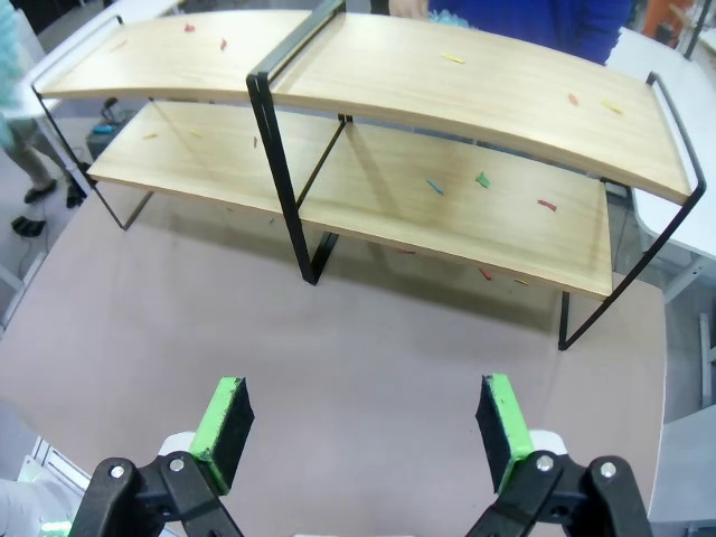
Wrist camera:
<question>What's the camera depth reading for pixel (62, 75)? (Unit: m)</question>
<answer>That's 0.432m.</answer>
<question>Say whether pixel (612, 197) is located less than 4m from the camera that shot this. Return a boolean.</question>
<answer>true</answer>
<question>I'd like the distance from the camera to pixel (451, 244). (Unit: m)</question>
<answer>Pixel (451, 244) sits about 0.457m away.</answer>
<question>Tell me how far it is between pixel (612, 197) and pixel (451, 244). (Unit: m)</question>
<answer>Around 1.822m, point to point.</answer>
<question>From where the camera stands, is pixel (554, 105) or pixel (104, 405) closer?</question>
<answer>Pixel (554, 105).</answer>
<question>Along the viewing direction, how far away is pixel (302, 124)? (Unit: m)</question>
<answer>Approximately 0.586m.</answer>
<question>Is the camera more than 0.5m away from pixel (182, 302)? Return a boolean.</question>
<answer>true</answer>
